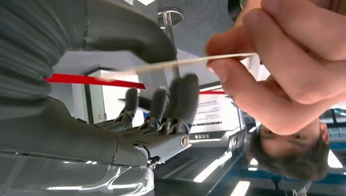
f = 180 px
Depth to the point at (219, 30), please. Answer: around 2.30 meters
